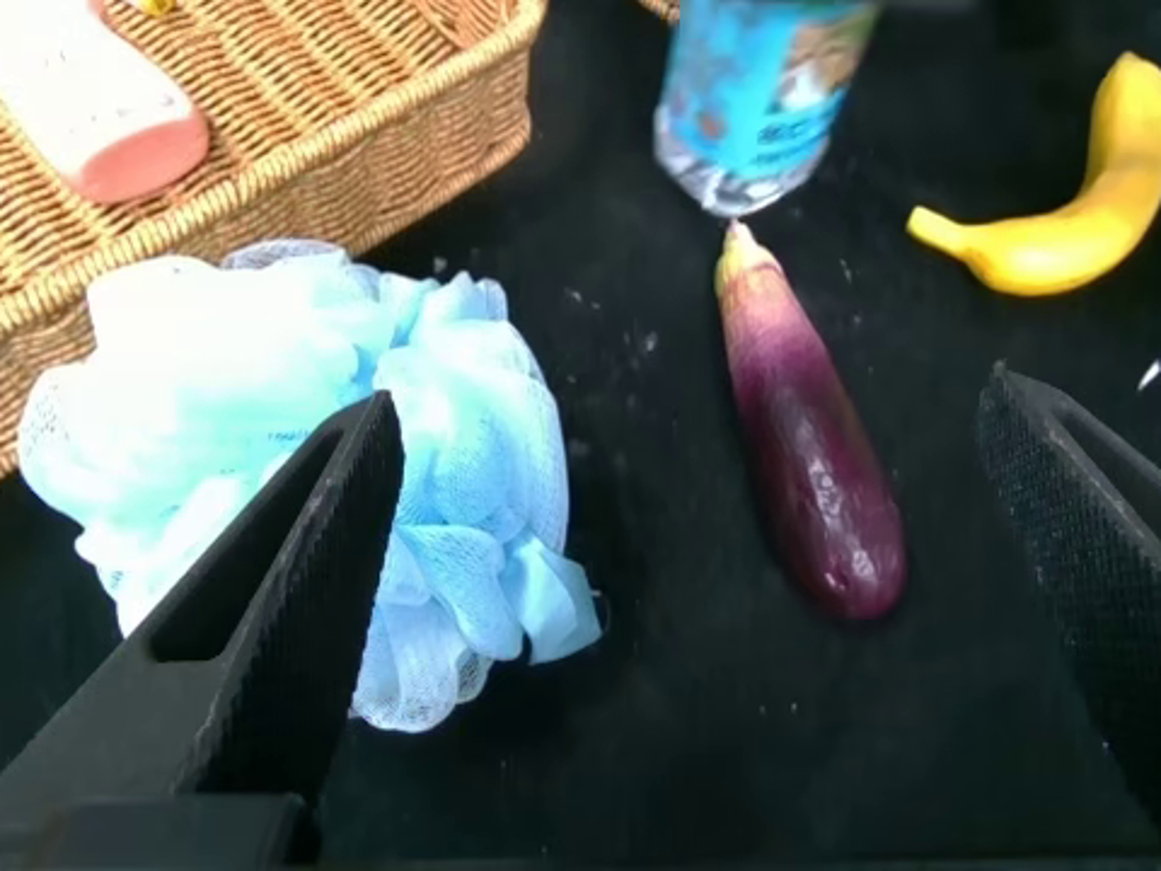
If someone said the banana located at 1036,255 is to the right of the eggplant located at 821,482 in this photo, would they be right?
yes
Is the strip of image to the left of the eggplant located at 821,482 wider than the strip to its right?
yes
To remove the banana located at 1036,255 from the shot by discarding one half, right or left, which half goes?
right
